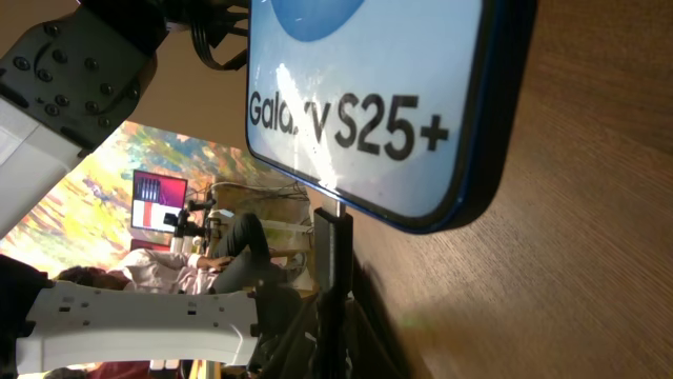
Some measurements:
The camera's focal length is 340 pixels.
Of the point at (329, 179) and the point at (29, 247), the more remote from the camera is the point at (29, 247).
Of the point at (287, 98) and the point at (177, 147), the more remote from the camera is the point at (177, 147).
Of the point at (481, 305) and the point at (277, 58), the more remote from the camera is the point at (481, 305).
